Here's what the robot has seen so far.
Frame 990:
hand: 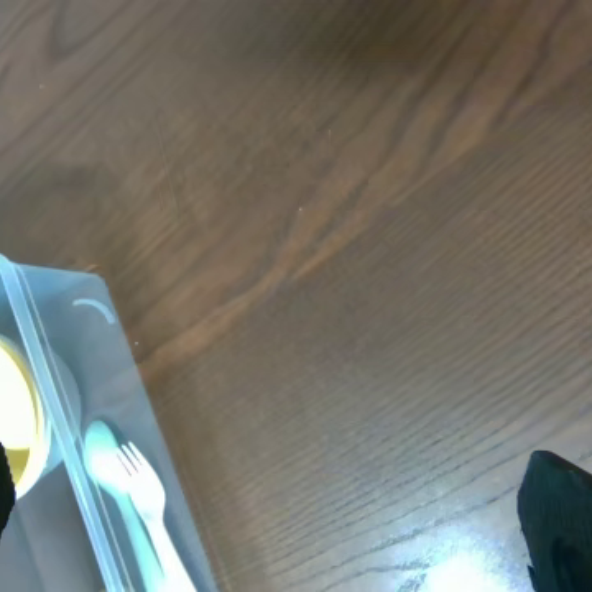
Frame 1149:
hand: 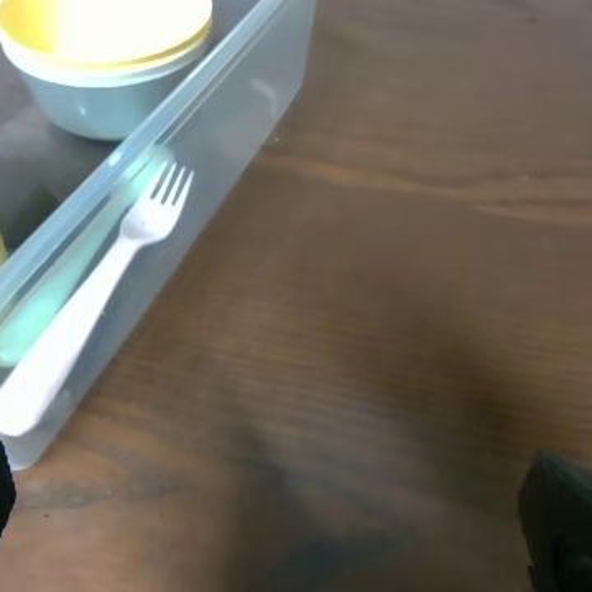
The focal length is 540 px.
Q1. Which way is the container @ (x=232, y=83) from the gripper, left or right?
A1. left

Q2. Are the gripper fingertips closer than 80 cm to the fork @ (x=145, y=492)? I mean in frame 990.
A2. yep

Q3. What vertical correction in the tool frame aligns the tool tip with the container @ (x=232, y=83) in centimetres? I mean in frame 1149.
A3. 5.9 cm up

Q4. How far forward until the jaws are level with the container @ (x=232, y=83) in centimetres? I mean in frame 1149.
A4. 17.0 cm

